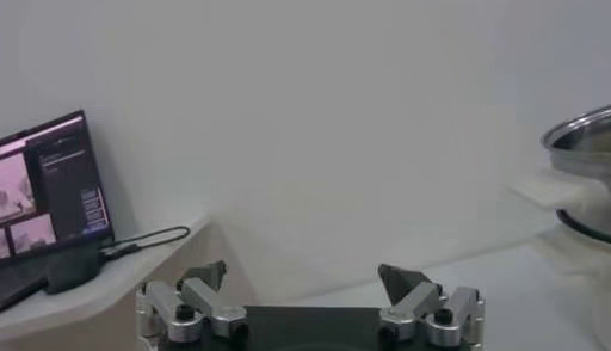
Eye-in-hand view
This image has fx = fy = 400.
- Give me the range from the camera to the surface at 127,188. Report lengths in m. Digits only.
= 0.778
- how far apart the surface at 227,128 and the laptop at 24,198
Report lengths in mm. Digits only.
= 452
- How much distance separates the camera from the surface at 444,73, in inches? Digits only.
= 26.8
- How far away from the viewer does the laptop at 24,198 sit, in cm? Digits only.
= 77.5
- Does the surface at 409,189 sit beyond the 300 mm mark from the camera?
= yes
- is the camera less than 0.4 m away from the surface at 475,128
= no
